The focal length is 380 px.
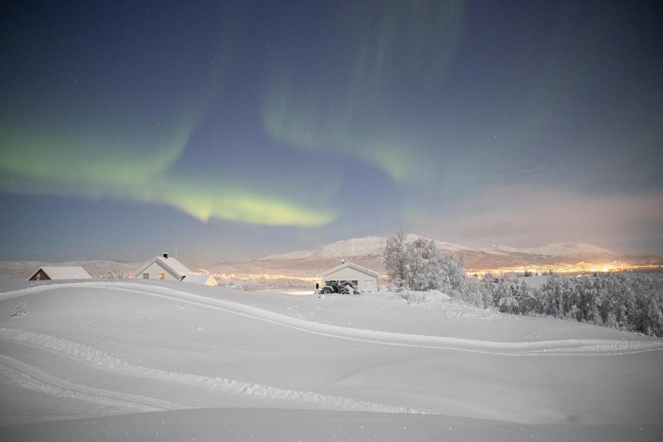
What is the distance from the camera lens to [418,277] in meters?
37.5

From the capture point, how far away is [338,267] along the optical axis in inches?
1933

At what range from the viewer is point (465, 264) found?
41.9 m

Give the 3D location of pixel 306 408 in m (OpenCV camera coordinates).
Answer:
(-0.52, 3.97, 8.04)

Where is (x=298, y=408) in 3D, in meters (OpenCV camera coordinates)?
(-0.71, 3.97, 8.06)

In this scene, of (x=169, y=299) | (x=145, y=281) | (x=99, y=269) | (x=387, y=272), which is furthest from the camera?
(x=99, y=269)

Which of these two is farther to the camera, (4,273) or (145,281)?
(4,273)

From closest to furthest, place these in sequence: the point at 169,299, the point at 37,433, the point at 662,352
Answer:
the point at 37,433
the point at 662,352
the point at 169,299

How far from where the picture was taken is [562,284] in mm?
37938

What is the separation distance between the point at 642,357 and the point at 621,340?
377 cm

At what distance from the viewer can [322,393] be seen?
9125 millimetres

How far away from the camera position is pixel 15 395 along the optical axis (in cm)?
836

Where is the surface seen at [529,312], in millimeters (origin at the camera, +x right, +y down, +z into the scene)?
(19796, 9133, 38031)

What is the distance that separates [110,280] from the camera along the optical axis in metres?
24.5

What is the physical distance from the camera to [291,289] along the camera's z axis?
60.8 metres

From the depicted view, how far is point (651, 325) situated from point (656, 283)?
7.02m

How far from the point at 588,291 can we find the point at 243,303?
3224 cm

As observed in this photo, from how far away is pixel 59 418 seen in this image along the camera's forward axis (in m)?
7.11

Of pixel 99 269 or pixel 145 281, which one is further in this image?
pixel 99 269

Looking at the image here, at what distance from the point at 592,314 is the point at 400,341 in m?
27.3

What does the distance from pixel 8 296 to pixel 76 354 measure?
12253mm

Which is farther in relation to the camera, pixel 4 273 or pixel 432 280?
pixel 4 273

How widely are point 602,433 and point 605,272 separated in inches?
1754
